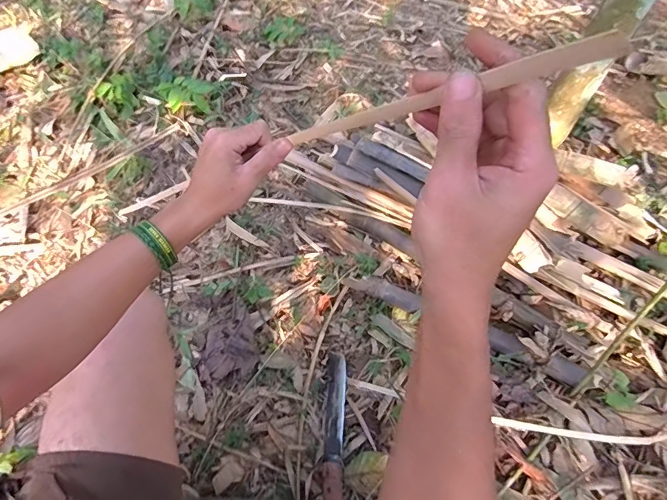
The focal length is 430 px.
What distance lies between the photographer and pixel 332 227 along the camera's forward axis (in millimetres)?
1094

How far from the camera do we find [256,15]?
1.582 m

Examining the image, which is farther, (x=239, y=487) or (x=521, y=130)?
(x=239, y=487)

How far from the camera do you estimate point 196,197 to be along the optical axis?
442 millimetres

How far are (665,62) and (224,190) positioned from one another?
5.606 feet

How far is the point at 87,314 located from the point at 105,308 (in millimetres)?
17

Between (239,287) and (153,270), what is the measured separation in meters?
0.542

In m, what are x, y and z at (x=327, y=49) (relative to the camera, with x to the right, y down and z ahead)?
(-0.023, -0.719, 1.541)

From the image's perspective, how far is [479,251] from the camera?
24.3cm

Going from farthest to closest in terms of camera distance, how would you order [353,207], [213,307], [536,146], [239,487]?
[353,207] → [213,307] → [239,487] → [536,146]

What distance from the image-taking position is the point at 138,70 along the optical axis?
4.344ft

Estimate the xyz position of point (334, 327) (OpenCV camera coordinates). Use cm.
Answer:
(-0.1, 17.0, 95.2)

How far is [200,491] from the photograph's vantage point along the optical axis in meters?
0.763

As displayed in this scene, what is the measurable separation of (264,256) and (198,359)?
0.277 m

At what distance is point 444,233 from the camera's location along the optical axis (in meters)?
0.247

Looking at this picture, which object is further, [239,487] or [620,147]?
[620,147]

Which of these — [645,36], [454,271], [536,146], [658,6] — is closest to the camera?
[536,146]

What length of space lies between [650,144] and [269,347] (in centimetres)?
131.0

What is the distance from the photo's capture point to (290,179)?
3.880ft

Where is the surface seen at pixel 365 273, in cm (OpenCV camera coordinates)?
(7.3, 5.4, 101.1)

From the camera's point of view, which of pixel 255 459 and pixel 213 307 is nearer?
pixel 255 459

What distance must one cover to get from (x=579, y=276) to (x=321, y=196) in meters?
0.624

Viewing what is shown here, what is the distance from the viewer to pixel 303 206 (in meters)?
1.108
